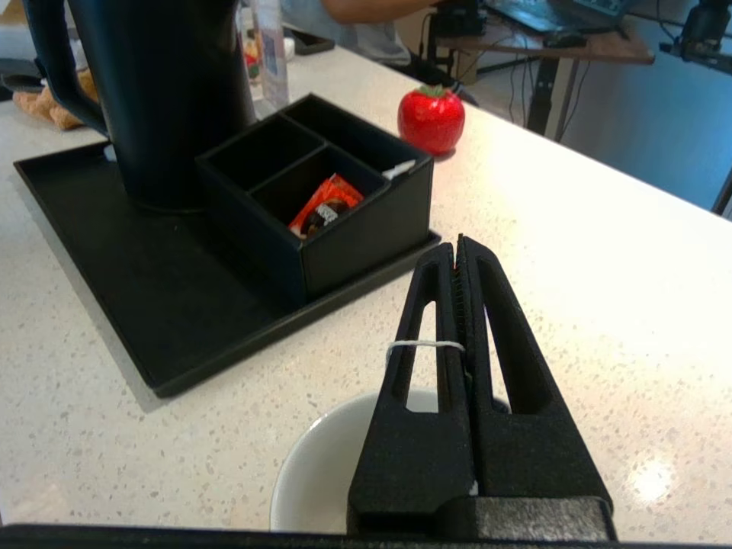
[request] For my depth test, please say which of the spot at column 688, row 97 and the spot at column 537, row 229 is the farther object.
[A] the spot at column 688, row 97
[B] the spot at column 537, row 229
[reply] [A] the spot at column 688, row 97
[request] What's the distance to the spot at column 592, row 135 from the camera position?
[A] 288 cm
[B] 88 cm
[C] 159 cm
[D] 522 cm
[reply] [C] 159 cm
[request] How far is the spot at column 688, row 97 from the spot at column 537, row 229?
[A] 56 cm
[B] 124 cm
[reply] [B] 124 cm
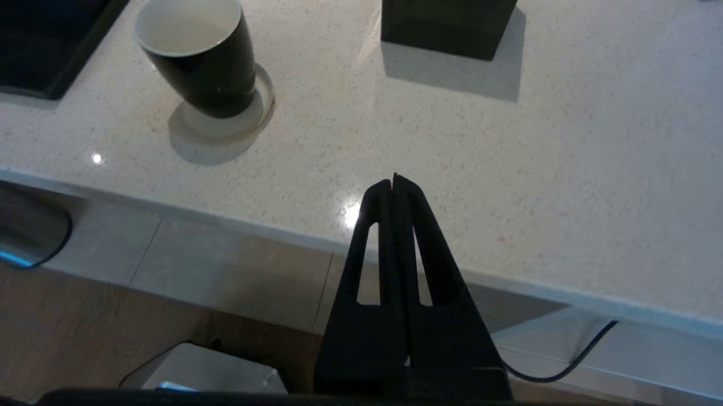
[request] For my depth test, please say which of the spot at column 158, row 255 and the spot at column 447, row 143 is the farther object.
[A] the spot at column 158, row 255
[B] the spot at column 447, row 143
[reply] [A] the spot at column 158, row 255
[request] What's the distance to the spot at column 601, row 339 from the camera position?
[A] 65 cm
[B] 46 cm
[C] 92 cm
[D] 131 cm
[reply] [A] 65 cm
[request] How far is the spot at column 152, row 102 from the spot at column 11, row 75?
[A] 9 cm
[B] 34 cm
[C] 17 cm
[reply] [C] 17 cm
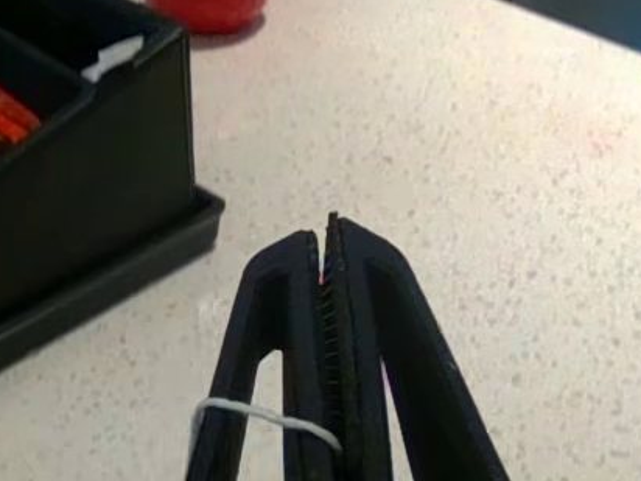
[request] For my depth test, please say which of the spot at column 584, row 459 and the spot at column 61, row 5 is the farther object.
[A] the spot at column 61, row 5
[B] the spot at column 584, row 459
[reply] [A] the spot at column 61, row 5
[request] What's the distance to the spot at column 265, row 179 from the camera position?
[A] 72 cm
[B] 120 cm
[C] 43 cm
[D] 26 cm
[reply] [C] 43 cm
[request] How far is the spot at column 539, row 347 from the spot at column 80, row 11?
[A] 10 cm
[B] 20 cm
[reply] [B] 20 cm
